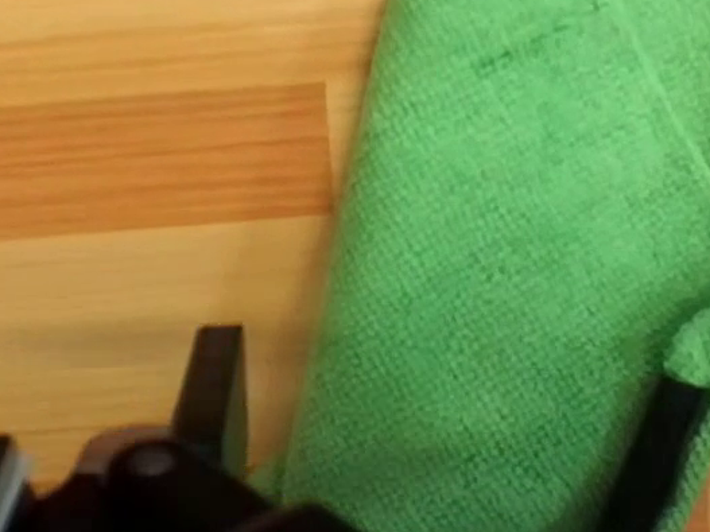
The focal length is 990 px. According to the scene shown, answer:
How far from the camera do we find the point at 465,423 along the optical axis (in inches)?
9.04

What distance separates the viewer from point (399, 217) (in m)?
0.225

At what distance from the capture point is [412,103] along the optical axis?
8.71 inches

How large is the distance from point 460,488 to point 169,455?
128 millimetres

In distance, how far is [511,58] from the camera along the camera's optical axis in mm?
219

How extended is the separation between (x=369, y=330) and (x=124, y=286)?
0.065 m

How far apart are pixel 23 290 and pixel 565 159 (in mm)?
136

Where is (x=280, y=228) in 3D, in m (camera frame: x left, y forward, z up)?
(0.018, 0.244, 0.009)

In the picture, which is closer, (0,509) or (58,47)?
(0,509)

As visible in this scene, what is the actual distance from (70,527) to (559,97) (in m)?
0.150

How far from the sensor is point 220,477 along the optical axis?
4.41 inches

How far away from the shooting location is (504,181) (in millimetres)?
223

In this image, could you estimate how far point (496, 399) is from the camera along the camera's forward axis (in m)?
0.229

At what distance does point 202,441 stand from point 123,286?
131 mm

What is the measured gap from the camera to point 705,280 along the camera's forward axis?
0.735 feet

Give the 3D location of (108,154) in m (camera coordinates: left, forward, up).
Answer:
(0.060, 0.240, 0.027)

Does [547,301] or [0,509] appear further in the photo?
[547,301]

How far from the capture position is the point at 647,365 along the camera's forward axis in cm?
22.8

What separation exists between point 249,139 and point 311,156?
16mm

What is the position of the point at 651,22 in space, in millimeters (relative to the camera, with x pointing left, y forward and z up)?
(-66, 219, 54)
